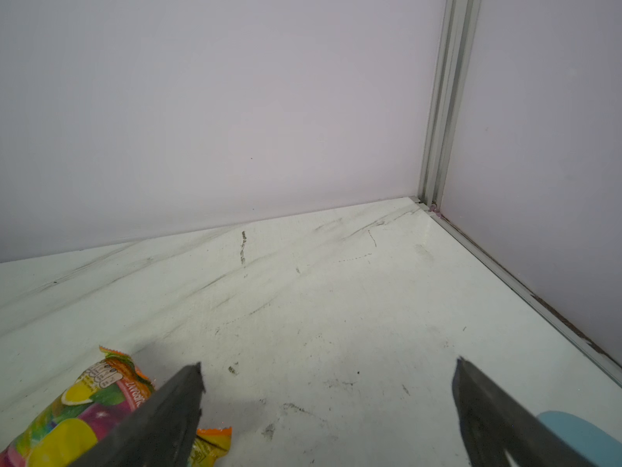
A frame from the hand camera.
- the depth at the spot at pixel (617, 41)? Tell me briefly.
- Close to 20.2cm.
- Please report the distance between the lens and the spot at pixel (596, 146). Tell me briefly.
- Maybe 22.8cm.
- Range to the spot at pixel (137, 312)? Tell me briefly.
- The spot at pixel (137, 312) sits about 27.8cm away.
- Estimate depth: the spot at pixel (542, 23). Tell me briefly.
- Somewhere near 25.4cm.
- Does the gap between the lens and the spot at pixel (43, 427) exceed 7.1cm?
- yes
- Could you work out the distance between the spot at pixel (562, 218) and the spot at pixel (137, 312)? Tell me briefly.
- It's about 45.7cm.
